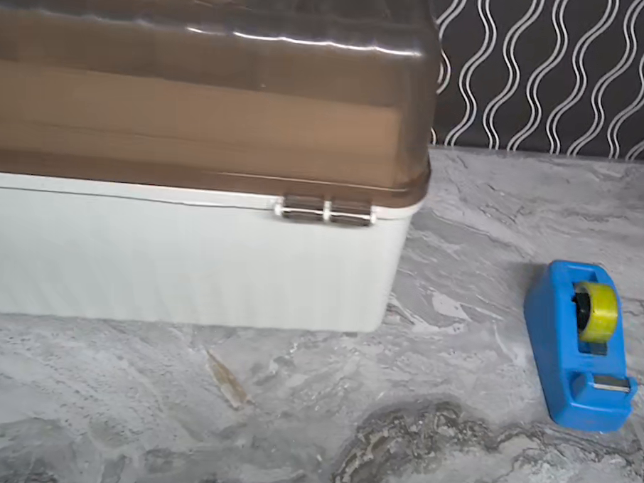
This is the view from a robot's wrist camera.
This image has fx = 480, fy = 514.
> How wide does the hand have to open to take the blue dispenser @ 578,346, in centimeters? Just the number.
6.7
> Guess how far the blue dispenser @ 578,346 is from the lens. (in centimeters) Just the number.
35.3
